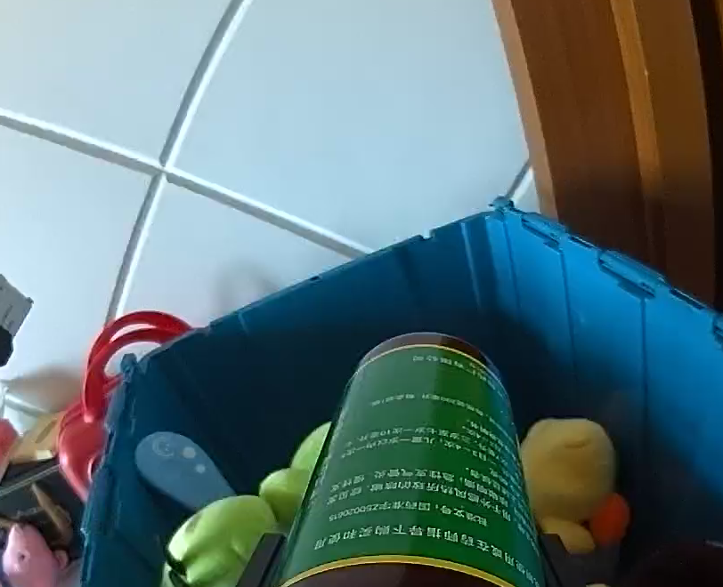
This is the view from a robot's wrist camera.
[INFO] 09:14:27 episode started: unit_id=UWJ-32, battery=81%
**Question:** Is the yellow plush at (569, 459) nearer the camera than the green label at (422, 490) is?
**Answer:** Nope.

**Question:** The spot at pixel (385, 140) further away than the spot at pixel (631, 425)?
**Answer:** Yep.

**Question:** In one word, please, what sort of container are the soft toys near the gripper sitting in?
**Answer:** Bin

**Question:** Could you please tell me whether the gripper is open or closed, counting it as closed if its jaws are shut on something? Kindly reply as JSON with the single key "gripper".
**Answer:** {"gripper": "closed"}

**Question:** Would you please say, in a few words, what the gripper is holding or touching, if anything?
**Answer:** A dark bottle with a green label

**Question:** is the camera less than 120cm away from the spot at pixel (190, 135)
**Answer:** Yep.

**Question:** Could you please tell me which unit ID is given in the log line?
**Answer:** The unit ID in the log line is UWJ-32.

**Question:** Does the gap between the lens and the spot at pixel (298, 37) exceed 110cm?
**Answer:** Nope.

